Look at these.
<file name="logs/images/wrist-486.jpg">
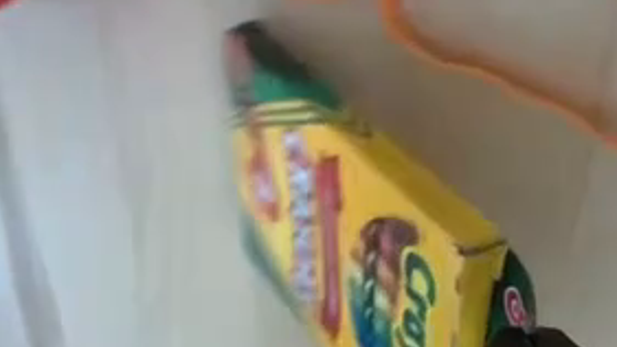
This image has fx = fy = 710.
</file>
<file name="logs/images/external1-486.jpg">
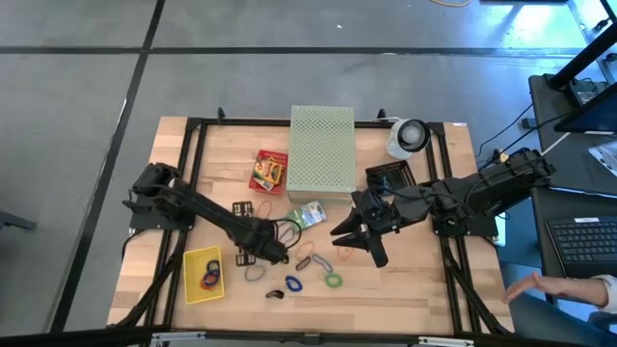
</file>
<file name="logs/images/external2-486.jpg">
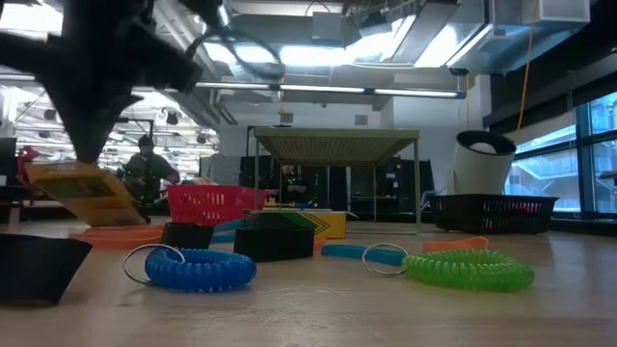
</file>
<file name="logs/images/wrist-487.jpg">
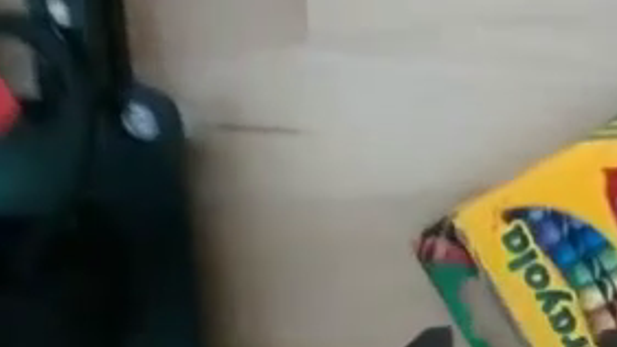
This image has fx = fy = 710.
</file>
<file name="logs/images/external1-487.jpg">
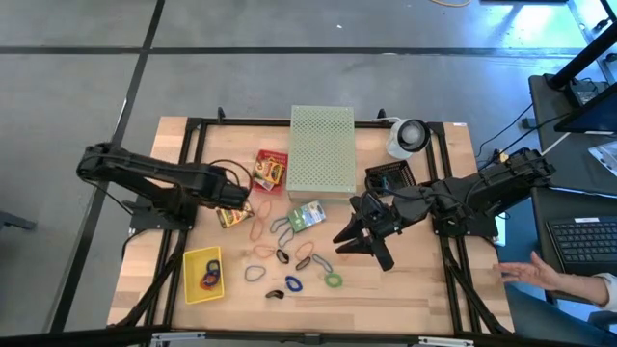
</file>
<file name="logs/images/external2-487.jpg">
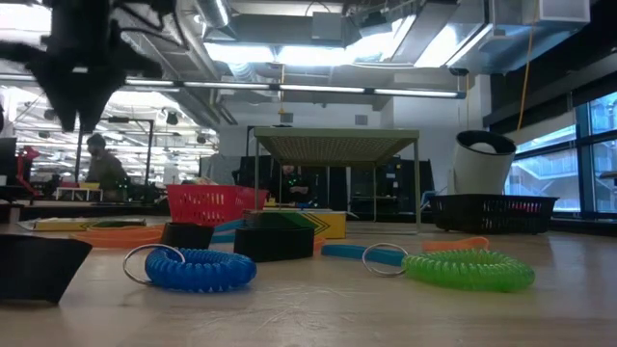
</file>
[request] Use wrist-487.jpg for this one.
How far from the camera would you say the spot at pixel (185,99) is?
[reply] 240 mm
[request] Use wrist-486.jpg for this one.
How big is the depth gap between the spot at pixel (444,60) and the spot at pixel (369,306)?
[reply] 27 mm
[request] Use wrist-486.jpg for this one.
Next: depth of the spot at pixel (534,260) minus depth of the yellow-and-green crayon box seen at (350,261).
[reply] 33 mm
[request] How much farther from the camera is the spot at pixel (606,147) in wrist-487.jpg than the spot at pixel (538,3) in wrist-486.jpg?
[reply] 43 mm
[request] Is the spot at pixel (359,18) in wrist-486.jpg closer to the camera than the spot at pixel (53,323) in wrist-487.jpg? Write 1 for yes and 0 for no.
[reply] 1
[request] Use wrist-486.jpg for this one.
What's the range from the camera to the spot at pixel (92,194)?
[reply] 252 mm
